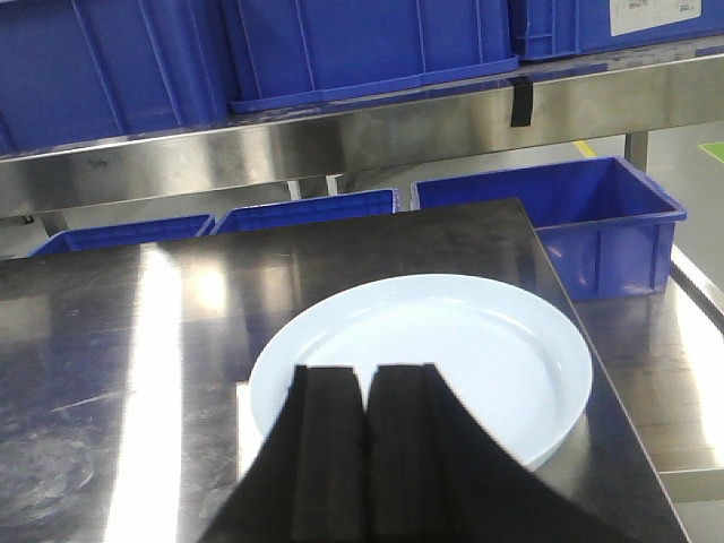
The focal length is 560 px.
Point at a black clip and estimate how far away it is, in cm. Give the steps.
Location: (519, 102)
Edges: (522, 76), (522, 126)
Size in pixels = 126 - 76 = 50 px
True size ≈ 4.5 cm
Depth = focal length * true size / size in pixels = 560 * 4.5 / 50 = 50.4 cm
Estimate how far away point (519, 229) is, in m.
0.472
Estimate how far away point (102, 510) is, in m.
0.270
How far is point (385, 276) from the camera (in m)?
0.439
